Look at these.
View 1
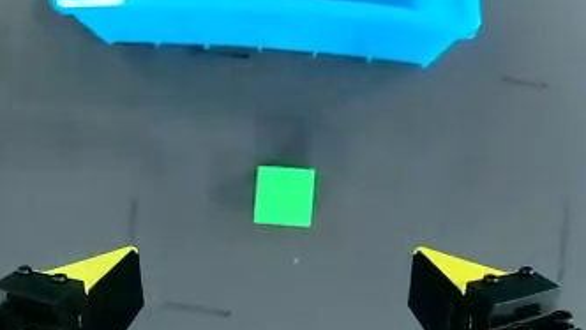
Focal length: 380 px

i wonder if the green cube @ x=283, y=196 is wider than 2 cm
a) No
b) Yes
b
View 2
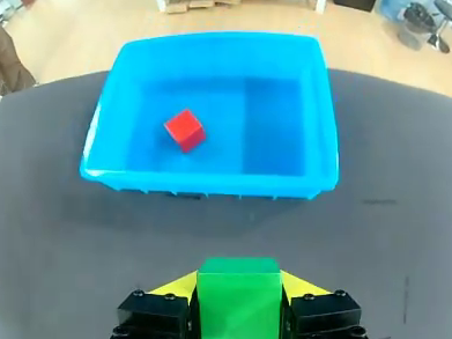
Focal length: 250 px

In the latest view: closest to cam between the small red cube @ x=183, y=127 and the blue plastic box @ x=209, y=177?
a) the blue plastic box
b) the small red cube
a
